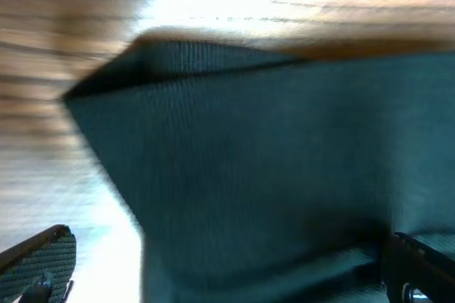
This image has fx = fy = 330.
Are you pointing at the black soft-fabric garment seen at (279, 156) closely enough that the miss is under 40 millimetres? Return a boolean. true
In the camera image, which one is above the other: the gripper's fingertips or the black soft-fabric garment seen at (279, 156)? the black soft-fabric garment seen at (279, 156)
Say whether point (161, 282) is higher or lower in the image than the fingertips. lower
